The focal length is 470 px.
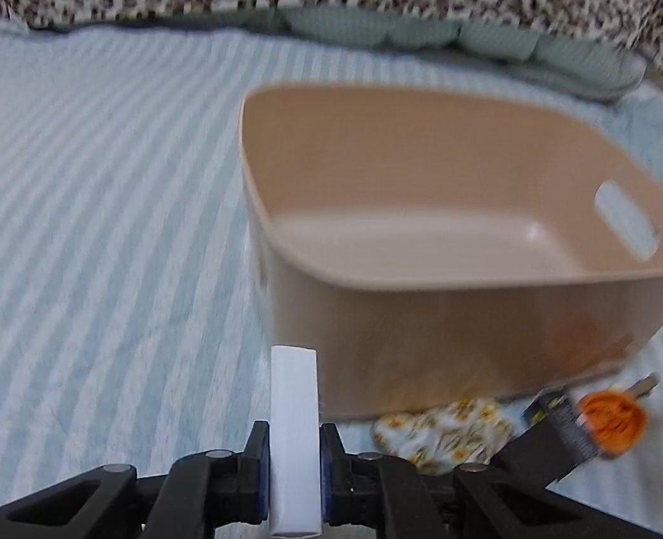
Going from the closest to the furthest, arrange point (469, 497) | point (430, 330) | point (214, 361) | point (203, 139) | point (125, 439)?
point (469, 497) → point (430, 330) → point (125, 439) → point (214, 361) → point (203, 139)

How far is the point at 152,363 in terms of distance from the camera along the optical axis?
25.8cm

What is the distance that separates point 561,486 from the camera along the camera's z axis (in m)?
0.238

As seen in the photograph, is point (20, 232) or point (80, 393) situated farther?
point (20, 232)

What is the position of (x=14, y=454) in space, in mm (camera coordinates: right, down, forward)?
(-171, 97, 199)

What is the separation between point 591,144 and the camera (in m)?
0.353

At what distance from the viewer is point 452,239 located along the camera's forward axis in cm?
38.7

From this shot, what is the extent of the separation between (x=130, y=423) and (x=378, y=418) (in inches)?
5.27

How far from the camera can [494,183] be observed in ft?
1.302

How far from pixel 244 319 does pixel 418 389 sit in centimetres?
12.0

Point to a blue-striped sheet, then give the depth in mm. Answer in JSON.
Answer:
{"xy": [11, 261], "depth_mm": 291}

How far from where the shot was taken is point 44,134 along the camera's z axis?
0.415 meters

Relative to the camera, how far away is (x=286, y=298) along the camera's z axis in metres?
0.188

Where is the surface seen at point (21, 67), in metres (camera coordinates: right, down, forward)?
(-0.453, -0.320, 0.550)

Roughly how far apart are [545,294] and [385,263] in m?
0.175

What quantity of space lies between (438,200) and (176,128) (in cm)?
26.5

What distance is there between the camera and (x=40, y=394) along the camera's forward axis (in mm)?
227

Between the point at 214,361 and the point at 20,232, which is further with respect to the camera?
the point at 20,232
